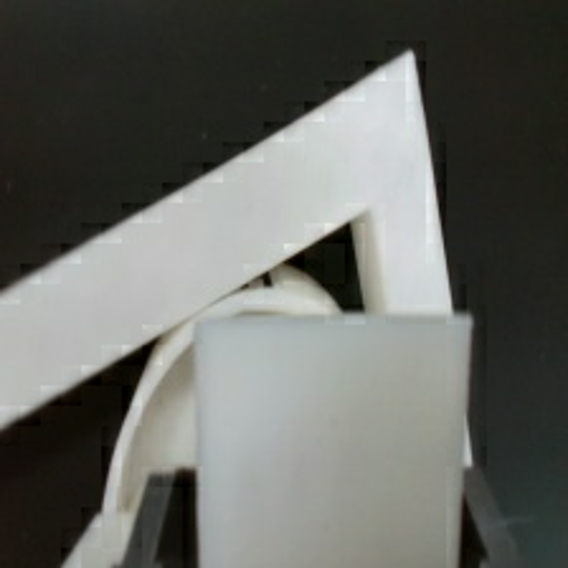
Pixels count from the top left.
1. Which is nearest the camera out of the point at [219, 259] and the point at [523, 485]?
The point at [219, 259].
2. Depth of the point at [262, 252] from the viewer?
~11.6 centimeters.
3. how far apart the point at [219, 259] and the point at [105, 125]
~5.3 centimeters.
